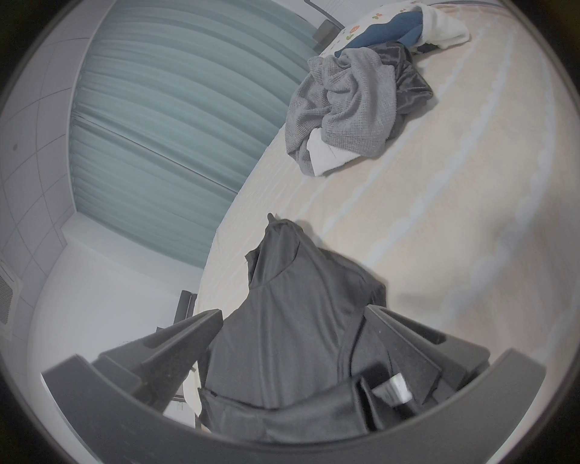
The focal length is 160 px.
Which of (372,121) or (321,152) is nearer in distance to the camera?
(372,121)

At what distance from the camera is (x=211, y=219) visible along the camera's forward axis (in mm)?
1802

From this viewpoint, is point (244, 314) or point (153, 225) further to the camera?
point (153, 225)

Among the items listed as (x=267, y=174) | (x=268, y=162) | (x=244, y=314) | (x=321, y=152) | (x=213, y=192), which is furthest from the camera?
(x=213, y=192)

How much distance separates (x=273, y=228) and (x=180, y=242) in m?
2.303

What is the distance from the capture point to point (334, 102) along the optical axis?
0.580 feet

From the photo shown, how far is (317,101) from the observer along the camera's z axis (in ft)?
0.765

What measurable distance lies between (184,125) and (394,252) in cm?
170.5

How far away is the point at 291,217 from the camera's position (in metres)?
0.304

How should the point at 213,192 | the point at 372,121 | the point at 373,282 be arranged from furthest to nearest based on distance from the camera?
the point at 213,192 > the point at 372,121 > the point at 373,282

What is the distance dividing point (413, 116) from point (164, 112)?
1.763m

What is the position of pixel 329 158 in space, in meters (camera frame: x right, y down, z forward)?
(0.060, -0.110, 0.217)

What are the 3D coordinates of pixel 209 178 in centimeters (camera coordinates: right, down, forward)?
(-82.6, -54.6, 145.8)

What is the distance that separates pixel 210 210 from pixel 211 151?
68.8 cm

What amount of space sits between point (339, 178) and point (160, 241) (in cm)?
260.4

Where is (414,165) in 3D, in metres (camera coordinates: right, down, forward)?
(0.131, -0.070, 0.130)

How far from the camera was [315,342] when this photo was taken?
14.4cm

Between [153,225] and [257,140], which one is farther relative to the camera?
[153,225]

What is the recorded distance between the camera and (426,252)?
99mm

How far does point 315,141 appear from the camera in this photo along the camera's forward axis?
0.236 meters

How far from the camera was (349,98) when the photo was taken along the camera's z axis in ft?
0.495

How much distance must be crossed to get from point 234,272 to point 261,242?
0.626 ft

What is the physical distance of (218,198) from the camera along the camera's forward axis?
1.623 m
